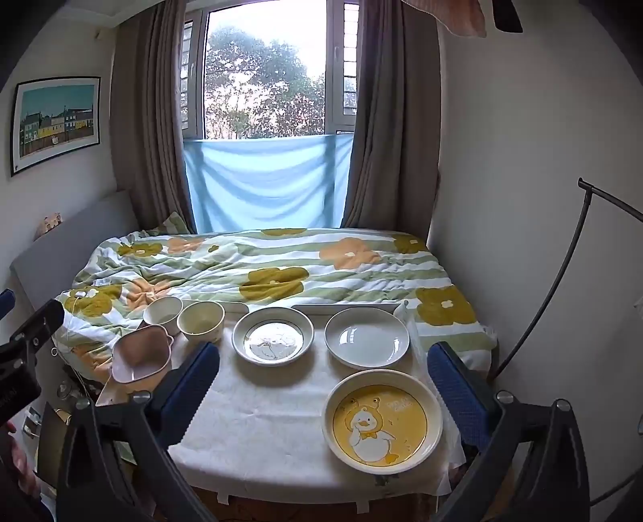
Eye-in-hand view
(1) Please compare point 295,82 and point 450,321 and say which is nearer to the camera.
[A] point 450,321
[B] point 295,82
Solution: A
(2) Give me the range from the camera to point 172,270.
[A] 48.3 cm
[B] 103.9 cm
Solution: B
(3) Of point 440,227 and point 260,350, is the latter farther from the camera?
[A] Yes
[B] No
Solution: B
(4) Who is nearer to the camera, point 362,310 or point 141,251?
[A] point 141,251
[B] point 362,310
Solution: B
(5) Report the point-to-point distance between point 450,321 and point 172,270.
[A] 220.6 cm
[B] 68.2 cm
[C] 37.9 cm
[D] 122.7 cm
Solution: D
(6) How far is point 260,350 away from point 141,251?
[A] 112.0 cm
[B] 65.7 cm
Solution: A
